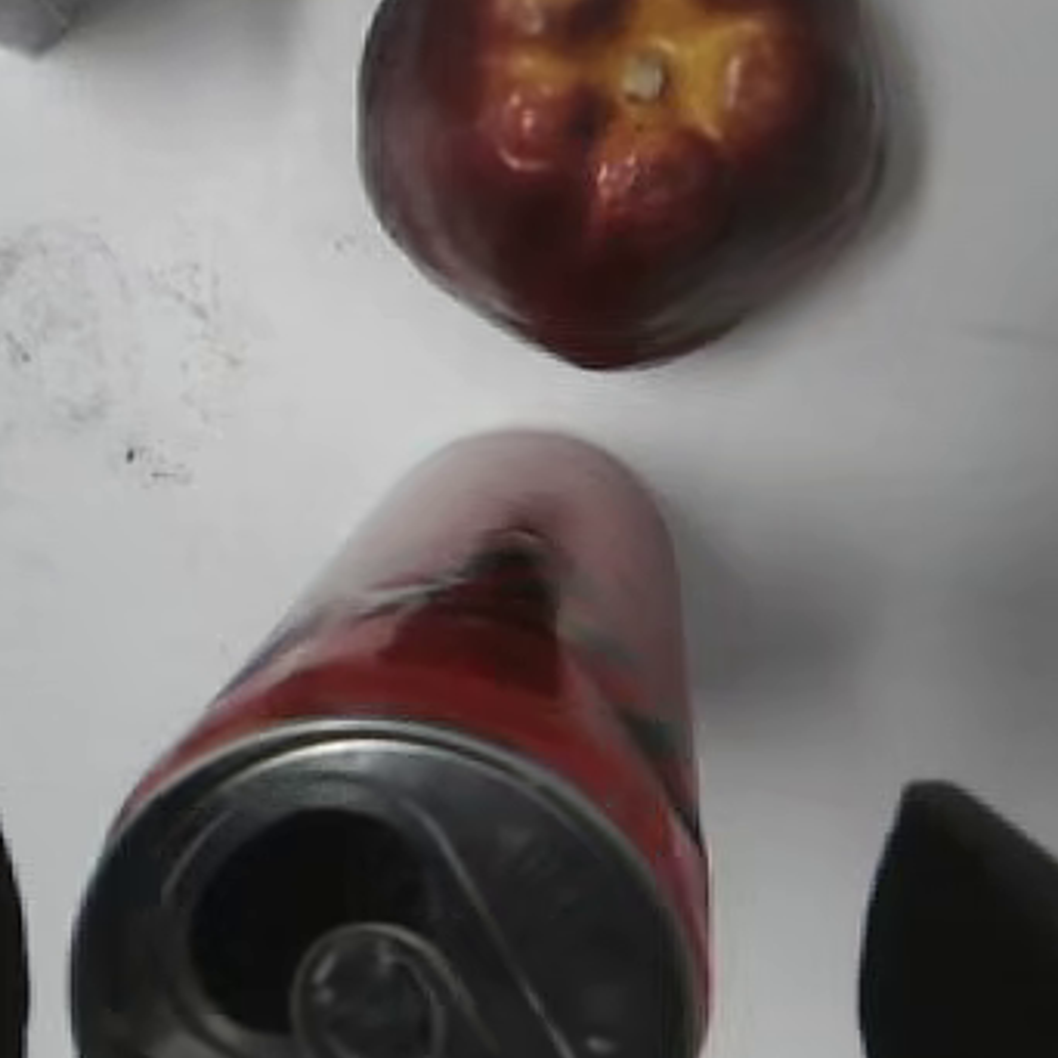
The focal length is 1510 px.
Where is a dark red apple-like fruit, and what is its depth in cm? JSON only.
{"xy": [620, 109], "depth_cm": 17.1}
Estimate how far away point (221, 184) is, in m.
0.25
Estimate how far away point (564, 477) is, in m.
0.22
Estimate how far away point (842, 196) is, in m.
0.19
